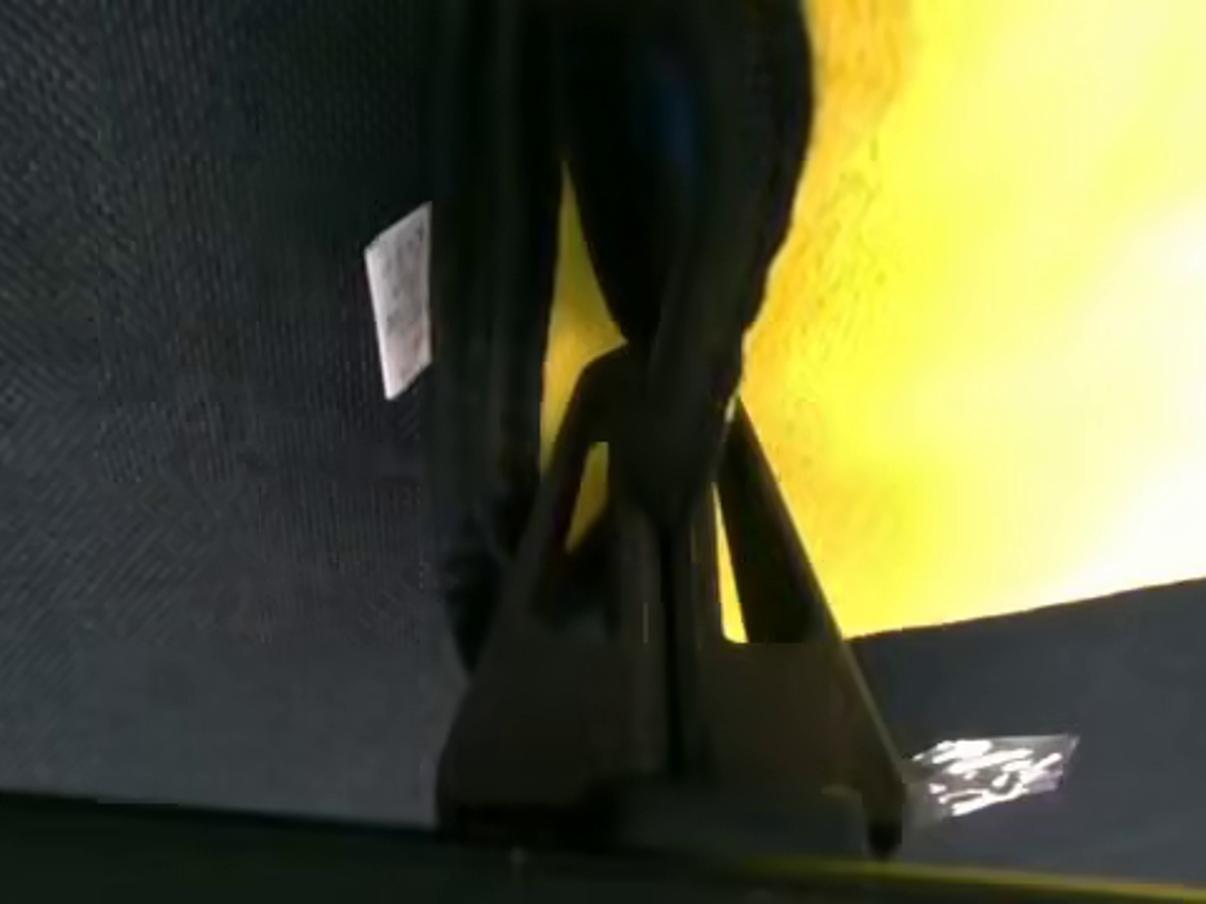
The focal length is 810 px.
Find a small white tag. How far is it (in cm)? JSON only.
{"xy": [398, 252], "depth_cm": 12.3}
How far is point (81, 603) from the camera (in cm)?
13.6
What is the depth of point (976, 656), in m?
0.204
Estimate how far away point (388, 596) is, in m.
0.151
